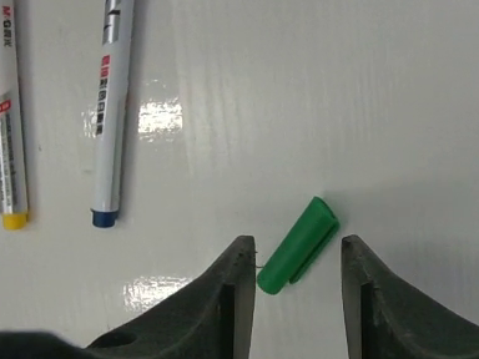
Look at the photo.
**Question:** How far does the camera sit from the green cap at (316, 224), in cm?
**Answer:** 18 cm.

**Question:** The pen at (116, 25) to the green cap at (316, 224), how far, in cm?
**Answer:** 10 cm.

